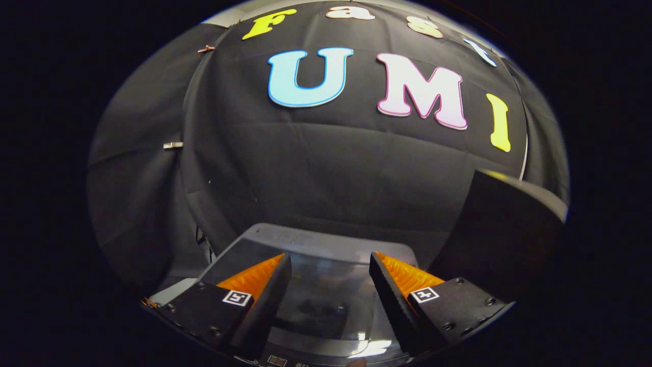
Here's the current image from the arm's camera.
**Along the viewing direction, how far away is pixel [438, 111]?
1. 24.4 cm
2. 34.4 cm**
2. 34.4 cm

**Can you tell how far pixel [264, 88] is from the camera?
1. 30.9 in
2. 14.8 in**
2. 14.8 in

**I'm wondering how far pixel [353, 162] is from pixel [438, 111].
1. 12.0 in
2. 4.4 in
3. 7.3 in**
1. 12.0 in

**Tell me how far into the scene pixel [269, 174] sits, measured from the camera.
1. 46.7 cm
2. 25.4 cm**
1. 46.7 cm

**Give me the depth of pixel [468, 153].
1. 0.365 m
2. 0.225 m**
1. 0.365 m

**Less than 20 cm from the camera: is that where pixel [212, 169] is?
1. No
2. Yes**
1. No

